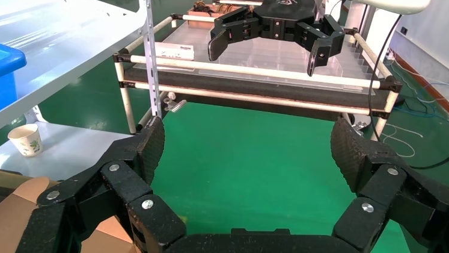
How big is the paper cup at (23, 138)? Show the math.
Real span: about 9.6 cm
Edge pixels: (21, 126), (28, 156)
Span in the image = sqrt((28 - 21)^2 + (156 - 126)^2) = 31 px
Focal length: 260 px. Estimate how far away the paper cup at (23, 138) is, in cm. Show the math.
Depth = focal length * real span / span in the image = 260 * 9.6 / 31 = 80.5 cm
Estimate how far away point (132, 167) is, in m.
0.114
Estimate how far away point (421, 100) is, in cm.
238.0
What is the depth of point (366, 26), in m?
1.672
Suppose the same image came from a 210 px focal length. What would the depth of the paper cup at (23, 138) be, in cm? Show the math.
Depth = focal length * real span / span in the image = 210 * 9.6 / 31 = 65.0 cm
